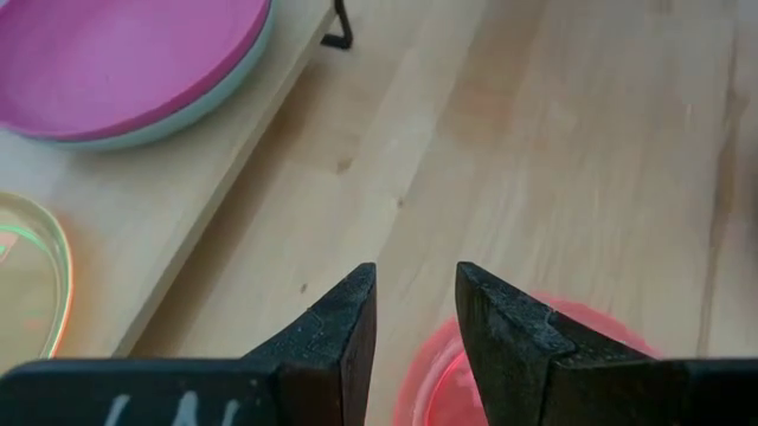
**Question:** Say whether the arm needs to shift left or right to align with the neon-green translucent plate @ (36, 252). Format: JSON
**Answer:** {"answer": "left"}

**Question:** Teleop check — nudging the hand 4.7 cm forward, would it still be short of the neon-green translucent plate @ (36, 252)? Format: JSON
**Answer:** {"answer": true}

